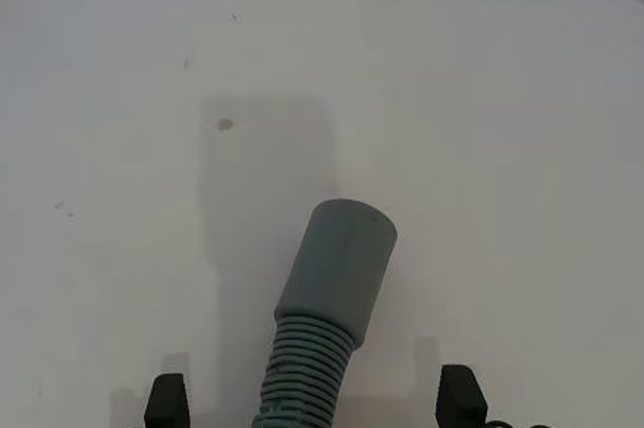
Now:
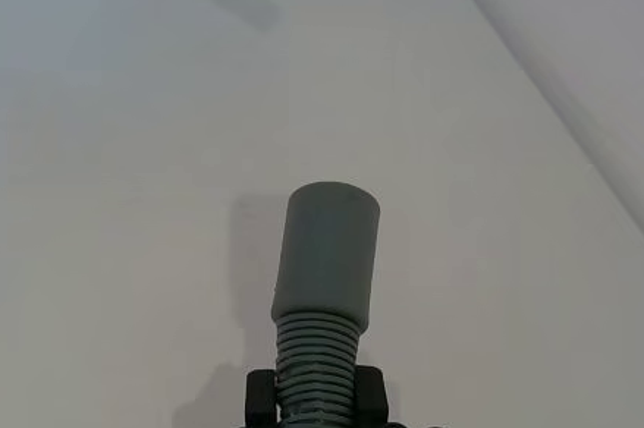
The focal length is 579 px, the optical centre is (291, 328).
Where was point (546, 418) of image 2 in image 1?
[568, 304]
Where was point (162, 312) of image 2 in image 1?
[36, 371]
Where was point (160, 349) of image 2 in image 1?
[51, 419]
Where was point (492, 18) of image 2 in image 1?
out of view
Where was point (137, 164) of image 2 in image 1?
out of view
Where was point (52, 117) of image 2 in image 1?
out of view
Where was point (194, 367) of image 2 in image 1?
[103, 424]
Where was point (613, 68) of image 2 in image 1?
out of view
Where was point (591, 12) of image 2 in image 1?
out of view
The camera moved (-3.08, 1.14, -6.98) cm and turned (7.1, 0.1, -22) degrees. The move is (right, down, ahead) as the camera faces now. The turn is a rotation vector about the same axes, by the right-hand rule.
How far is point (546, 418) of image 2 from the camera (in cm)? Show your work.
Same point in image 1: (568, 304)
Lens distortion: small
With the camera's turn undone = (568, 304) rotated by (-7.1, -0.1, 22) degrees = (546, 481)
Shift in y = 481 − 418 = 63 px
Pixels from centre = 481 − 328 = 153 px
Depth = (focal length × move down − pixels from centre × move ahead) ÷ shift = (579 × 1.14 − 153 × (-6.98)) ÷ 63 = (660.06 − (-1067.94)) ÷ 63 = 1728 ÷ 63 = 27.4 cm
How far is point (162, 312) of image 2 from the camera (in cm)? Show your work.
Same point in image 1: (36, 371)
Lens distortion: small
With the camera's turn undone = (36, 371) rotated by (-7.1, -0.1, 22) degrees = (22, 342)
Shift in x = 22 − 162 = -140 px
Pixels from centre = 22 − 291 = -269 px
Depth = (focal length × move right − pixels from centre × move ahead) ÷ shift = (579 × (-3.08) − (-269) × (-6.98)) ÷ (-140) = (-1783.32 − 1877.62) ÷ (-140) = -3660.94 ÷ (-140) = 26.1 cm
